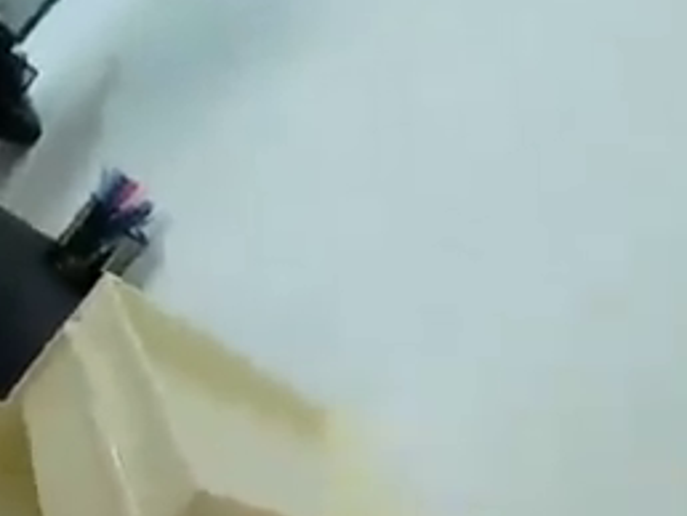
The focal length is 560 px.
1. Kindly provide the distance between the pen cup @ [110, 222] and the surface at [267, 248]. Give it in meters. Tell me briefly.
The surface at [267, 248] lies at a distance from the pen cup @ [110, 222] of about 0.199 meters.
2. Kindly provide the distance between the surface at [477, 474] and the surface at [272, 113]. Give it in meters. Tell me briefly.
The surface at [272, 113] lies at a distance from the surface at [477, 474] of about 0.501 meters.
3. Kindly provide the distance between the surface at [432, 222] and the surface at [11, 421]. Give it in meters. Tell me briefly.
The surface at [11, 421] lies at a distance from the surface at [432, 222] of about 0.354 meters.
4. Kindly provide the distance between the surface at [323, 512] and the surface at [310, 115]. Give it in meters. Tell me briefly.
The surface at [310, 115] lies at a distance from the surface at [323, 512] of about 0.499 meters.
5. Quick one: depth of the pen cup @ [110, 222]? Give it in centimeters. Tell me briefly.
The depth of the pen cup @ [110, 222] is 61.2 centimeters.
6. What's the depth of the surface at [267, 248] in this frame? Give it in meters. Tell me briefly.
Along the camera's viewing axis, the surface at [267, 248] is 0.565 meters out.
